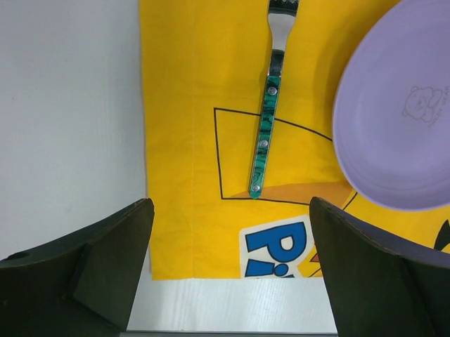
camera depth of the lilac plate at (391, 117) (m):
0.256
the lilac plate L/R of the fingertips:
right
